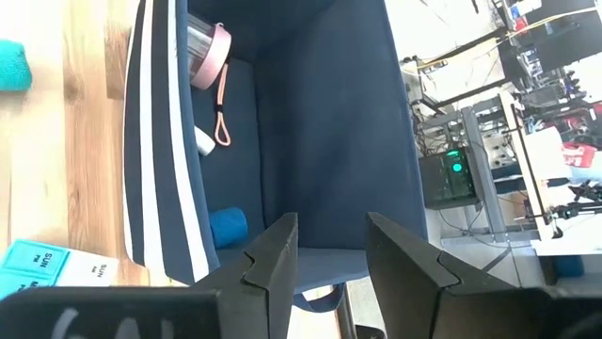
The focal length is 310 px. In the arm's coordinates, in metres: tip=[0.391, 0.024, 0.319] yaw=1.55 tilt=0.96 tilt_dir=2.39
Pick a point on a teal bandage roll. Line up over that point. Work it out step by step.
Teal bandage roll: at (15, 72)
Where the gripper would land: (106, 251)
Gap right in the picture ≈ -0.112 m
Gap up in the picture ≈ 0.165 m
Picture right, in the arm's axes = (cos(yaw), sin(yaw)) = (cos(1.55), sin(1.55)) = (0.021, 1.000)
Picture up, in the arm's axes = (-sin(yaw), cos(yaw)) = (-1.000, 0.021)
Move = gap right · picture right + gap up · picture up = -0.112 · (0.021, 1.000) + 0.165 · (-1.000, 0.021) = (-0.167, -0.109) m
Goal = tip + move = (0.391, 0.024) + (-0.167, -0.109) = (0.224, -0.085) m
Length of the move = √((-0.167)² + (-0.109)²) = 0.199 m
Lined up before moving (within 0.02 m)? 0.199 ≥ 0.02, so no
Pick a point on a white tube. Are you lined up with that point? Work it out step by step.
White tube: at (205, 144)
Where the gripper would land: (106, 251)
Gap right in the picture ≈ 0.097 m
Gap up in the picture ≈ 0.153 m
Picture right, in the arm's axes = (cos(yaw), sin(yaw)) = (cos(1.55), sin(1.55)) = (0.021, 1.000)
Picture up, in the arm's axes = (-sin(yaw), cos(yaw)) = (-1.000, 0.021)
Move = gap right · picture right + gap up · picture up = 0.097 · (0.021, 1.000) + 0.153 · (-1.000, 0.021) = (-0.151, 0.100) m
Goal = tip + move = (0.391, 0.024) + (-0.151, 0.100) = (0.240, 0.124) m
Length of the move = √((-0.151)² + 0.100²) = 0.181 m
Lined up (within 0.02 m)? 0.181 ≥ 0.02, so no
